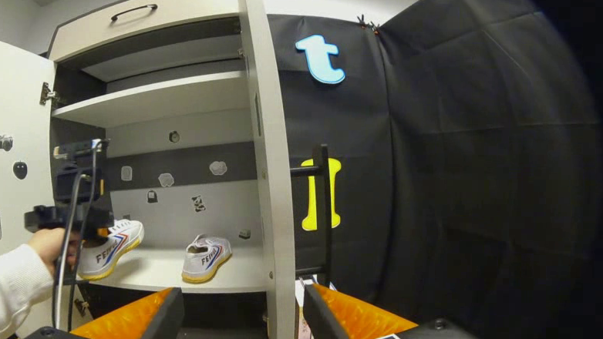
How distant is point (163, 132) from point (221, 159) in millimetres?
207

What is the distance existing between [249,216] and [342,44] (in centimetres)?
103.7

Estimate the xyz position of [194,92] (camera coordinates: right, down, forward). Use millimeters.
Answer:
(-217, -189, 466)

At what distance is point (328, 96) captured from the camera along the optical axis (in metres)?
1.051

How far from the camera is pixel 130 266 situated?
0.458 metres

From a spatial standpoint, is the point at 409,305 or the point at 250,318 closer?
the point at 250,318

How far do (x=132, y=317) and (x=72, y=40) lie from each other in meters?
0.668

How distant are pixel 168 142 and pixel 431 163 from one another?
3.217 ft

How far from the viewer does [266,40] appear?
0.165 m

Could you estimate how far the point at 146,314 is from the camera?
0.284 feet

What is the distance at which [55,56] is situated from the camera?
0.299 metres

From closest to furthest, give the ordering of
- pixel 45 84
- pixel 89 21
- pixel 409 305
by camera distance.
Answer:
pixel 45 84 < pixel 89 21 < pixel 409 305

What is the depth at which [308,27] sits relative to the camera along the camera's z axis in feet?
3.481

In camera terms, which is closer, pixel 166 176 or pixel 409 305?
pixel 166 176

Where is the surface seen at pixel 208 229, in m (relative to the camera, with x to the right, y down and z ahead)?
(-0.267, 0.204, 0.670)

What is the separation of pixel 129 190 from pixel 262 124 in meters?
0.679

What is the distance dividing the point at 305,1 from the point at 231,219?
1348 mm

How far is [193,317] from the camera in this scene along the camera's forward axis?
504 mm

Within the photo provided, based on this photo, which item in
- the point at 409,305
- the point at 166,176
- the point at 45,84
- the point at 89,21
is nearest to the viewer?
the point at 45,84

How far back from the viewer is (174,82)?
0.402 m

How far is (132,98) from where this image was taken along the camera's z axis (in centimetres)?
40.9

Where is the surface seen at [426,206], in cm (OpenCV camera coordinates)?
(53.6, 16.2, 94.3)

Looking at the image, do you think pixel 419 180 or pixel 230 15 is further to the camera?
pixel 419 180
